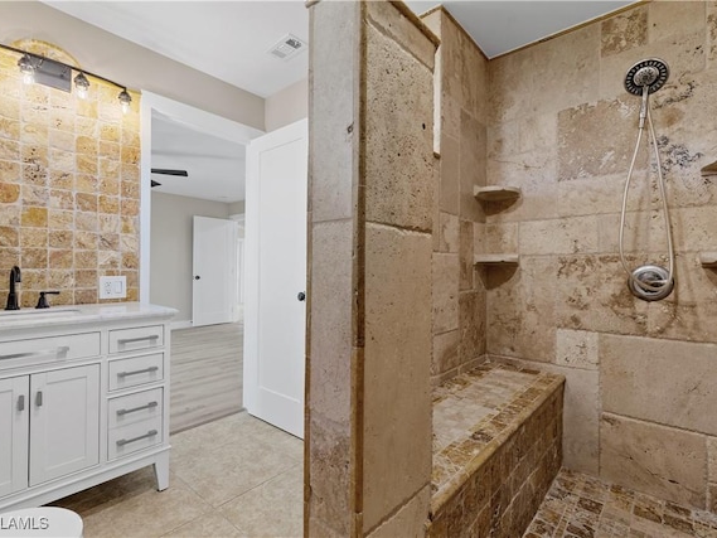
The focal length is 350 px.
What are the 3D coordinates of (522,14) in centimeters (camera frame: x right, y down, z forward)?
(86, -134, 182)

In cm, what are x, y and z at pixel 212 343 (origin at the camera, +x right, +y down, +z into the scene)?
(-216, 110, 523)

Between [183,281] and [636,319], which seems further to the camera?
[183,281]

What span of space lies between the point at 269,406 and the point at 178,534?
112cm

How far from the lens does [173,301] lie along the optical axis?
6382 millimetres

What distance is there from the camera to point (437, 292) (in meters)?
1.83

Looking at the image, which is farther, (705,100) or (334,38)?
(705,100)

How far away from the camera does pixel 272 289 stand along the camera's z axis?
8.66 ft

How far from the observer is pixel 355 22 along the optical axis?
68 centimetres

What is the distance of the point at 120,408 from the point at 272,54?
2268 millimetres

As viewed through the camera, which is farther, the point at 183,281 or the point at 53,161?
the point at 183,281

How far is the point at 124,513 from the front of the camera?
1698 millimetres

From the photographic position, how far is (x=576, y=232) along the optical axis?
192 cm

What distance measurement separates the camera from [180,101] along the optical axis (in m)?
2.43

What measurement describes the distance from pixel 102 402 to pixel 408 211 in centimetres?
172

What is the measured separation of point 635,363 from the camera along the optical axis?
175 centimetres

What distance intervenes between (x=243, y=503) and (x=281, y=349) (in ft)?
3.26

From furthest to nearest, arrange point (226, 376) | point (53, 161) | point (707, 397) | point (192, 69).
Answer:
point (226, 376) > point (192, 69) > point (53, 161) > point (707, 397)

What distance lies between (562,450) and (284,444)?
1713 mm

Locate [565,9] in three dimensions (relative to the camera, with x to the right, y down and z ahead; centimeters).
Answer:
(107, -134, 179)

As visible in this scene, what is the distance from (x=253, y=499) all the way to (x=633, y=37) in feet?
10.1

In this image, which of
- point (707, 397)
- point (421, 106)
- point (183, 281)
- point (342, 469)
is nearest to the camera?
point (342, 469)

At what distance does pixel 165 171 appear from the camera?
4016mm
